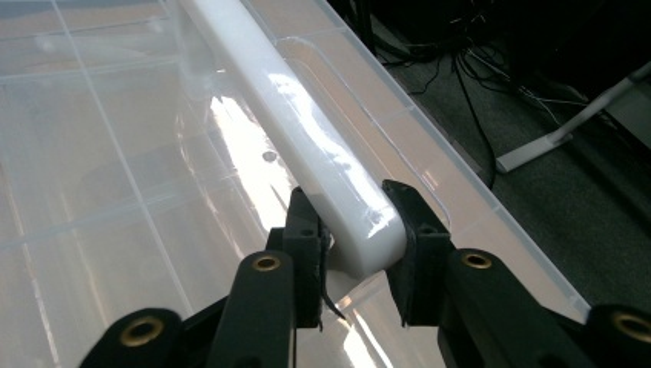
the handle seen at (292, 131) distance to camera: 8.9 centimetres
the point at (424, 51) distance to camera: 154.2 centimetres
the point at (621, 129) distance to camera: 155.8 centimetres
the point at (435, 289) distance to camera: 7.7 centimetres
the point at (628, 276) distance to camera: 119.4 centimetres
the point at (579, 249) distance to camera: 121.1 centimetres
